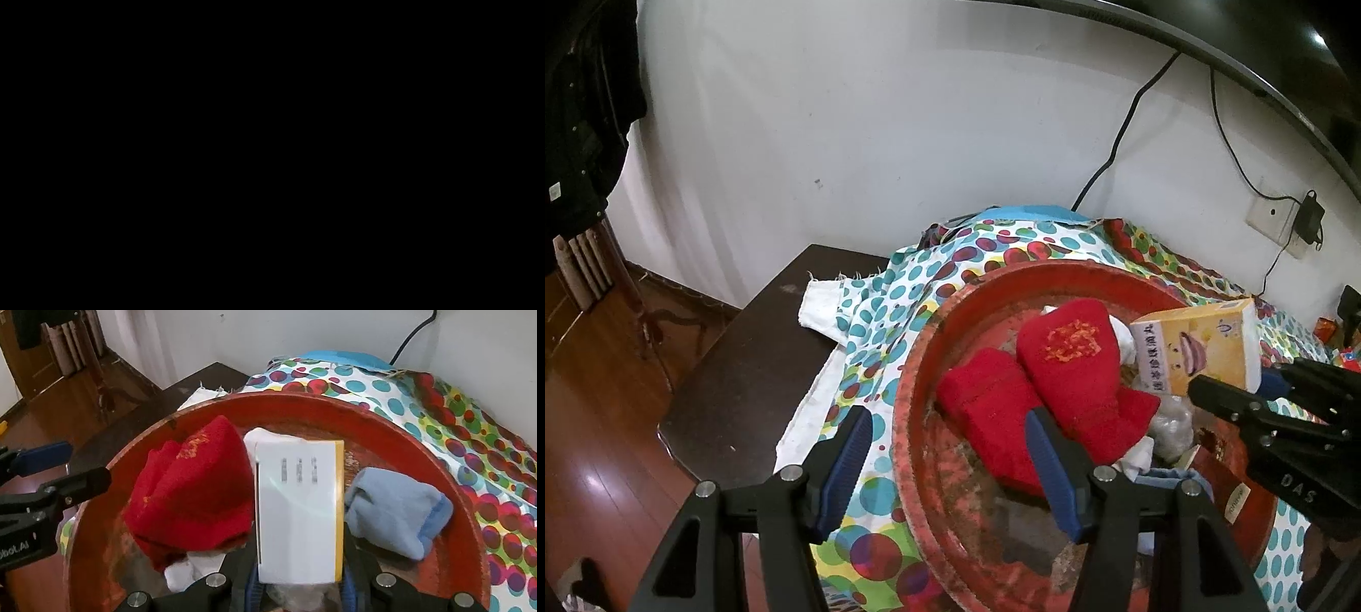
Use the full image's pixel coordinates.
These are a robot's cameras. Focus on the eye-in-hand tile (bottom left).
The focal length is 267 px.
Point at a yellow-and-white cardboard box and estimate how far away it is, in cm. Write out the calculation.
Position in the image: (297, 509)
Edges: (255, 509), (343, 509)
Size in pixels = 343 - 255 = 88 px
True size ~ 2.9 cm
Distance = focal length * true size / size in pixels = 267 * 2.9 / 88 = 8.8 cm
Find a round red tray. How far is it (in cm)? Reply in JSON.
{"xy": [468, 535], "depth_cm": 17.1}
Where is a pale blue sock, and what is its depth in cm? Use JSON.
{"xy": [395, 512], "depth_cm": 17.1}
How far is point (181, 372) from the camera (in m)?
0.93
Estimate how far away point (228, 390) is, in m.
0.59
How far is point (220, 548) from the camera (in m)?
0.15
